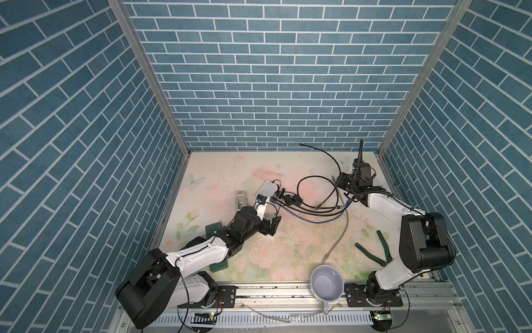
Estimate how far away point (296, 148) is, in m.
1.277
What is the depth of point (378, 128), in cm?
116.0
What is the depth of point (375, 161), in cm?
122.1
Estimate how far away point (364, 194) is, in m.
0.693
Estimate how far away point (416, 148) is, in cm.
97.4
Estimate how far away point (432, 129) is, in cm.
87.1
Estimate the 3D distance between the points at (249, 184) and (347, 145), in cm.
64.7
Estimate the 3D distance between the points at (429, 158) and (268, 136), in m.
0.795
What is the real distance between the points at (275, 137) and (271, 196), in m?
0.373
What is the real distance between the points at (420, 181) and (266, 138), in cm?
81.0
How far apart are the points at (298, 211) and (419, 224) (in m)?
0.547
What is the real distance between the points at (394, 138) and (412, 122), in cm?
16.2
